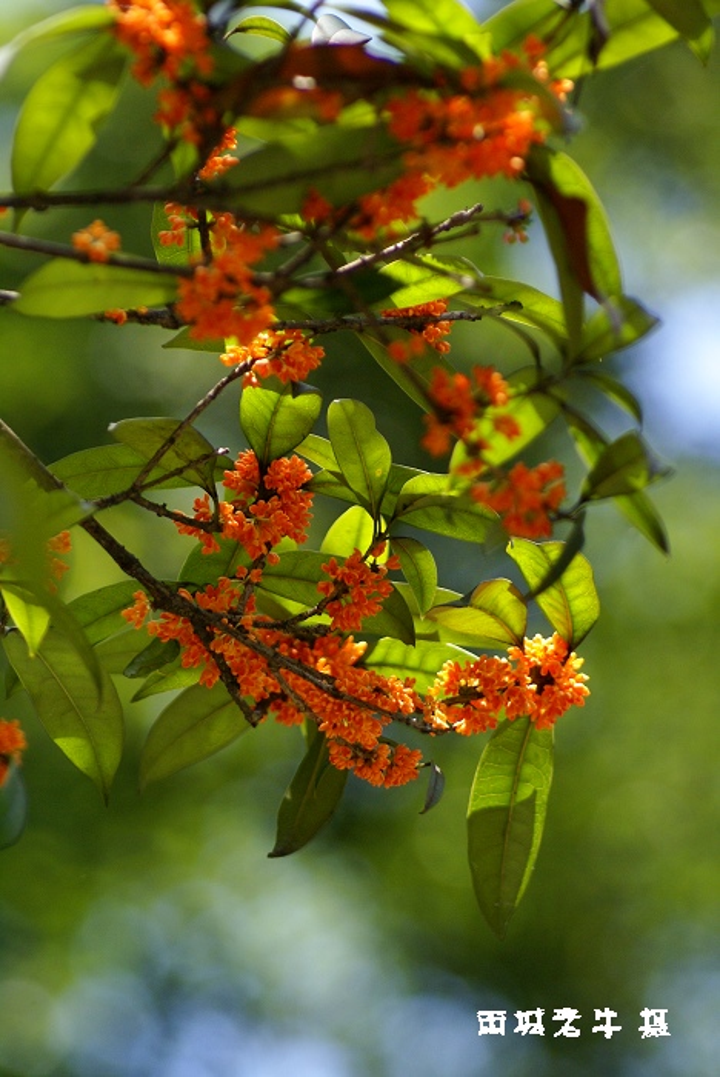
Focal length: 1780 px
At full length, the osmanthus flower @ 508,688 measures close to five centimetres.
Edge to edge, the green leaf @ 508,817 spans three centimetres.
The dense flower bunch @ 257,506 has a width of three centimetres.
